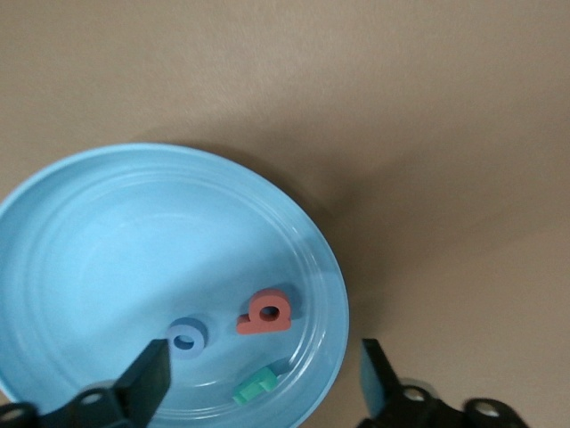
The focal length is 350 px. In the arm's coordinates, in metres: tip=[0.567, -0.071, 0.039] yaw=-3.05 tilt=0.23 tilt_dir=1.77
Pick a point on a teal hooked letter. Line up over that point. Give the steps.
Teal hooked letter: at (258, 385)
Going straight down, the gripper lands at: (268, 307)
Error right in the picture ≈ -0.008 m
Error up in the picture ≈ -0.053 m
Picture right, in the arm's axes = (cos(yaw), sin(yaw)) = (cos(-3.05), sin(-3.05)) = (-0.996, -0.091)
Picture up, in the arm's axes = (-sin(yaw), cos(yaw)) = (0.091, -0.996)
Move = error right × picture right + error up × picture up = -0.008 × (-0.996, -0.091) + (-0.053) × (0.091, -0.996) = (0.003, 0.054) m
New position = tip + move = (0.567, -0.071) + (0.003, 0.054) = (0.570, -0.017) m
Length of the move = √(0.003² + 0.054²) = 0.054 m
Already lined up (within 0.02 m)? 0.054 ≥ 0.02, so no
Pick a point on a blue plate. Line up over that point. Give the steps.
Blue plate: at (107, 251)
Going straight down, the gripper lands at: (268, 307)
Error right in the picture ≈ -0.089 m
Error up in the picture ≈ 0.035 m
Picture right, in the arm's axes = (cos(yaw), sin(yaw)) = (cos(-3.05), sin(-3.05)) = (-0.996, -0.091)
Picture up, in the arm's axes = (-sin(yaw), cos(yaw)) = (0.091, -0.996)
Move = error right × picture right + error up × picture up = -0.089 × (-0.996, -0.091) + 0.035 × (0.091, -0.996) = (0.092, -0.027) m
New position = tip + move = (0.567, -0.071) + (0.092, -0.027) = (0.659, -0.098) m
Length of the move = √(0.092² + (-0.027)²) = 0.096 m
Already lined up (within 0.02 m)? 0.096 ≥ 0.02, so no
